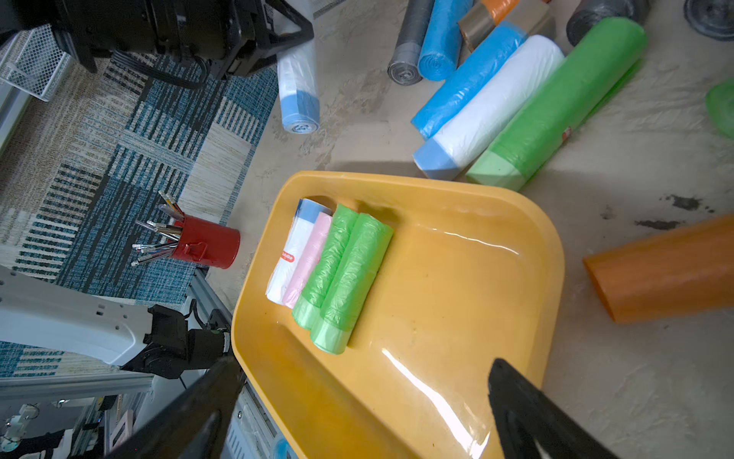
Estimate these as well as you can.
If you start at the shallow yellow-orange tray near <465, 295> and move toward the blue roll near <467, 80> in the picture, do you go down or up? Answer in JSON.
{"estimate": "up"}
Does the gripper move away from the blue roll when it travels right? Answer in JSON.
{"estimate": false}
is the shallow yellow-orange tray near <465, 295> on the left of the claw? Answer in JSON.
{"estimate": false}
